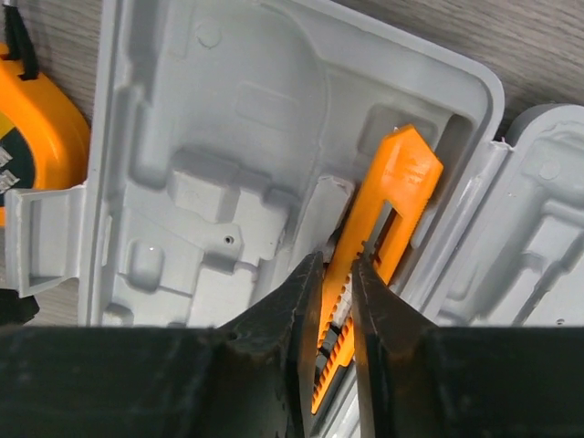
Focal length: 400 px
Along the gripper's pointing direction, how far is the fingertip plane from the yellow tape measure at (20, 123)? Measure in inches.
1.0 inches
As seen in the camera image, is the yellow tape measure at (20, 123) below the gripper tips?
no
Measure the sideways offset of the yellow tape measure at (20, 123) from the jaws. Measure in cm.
left by 10.5 centimeters
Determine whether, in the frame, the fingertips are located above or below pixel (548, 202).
below
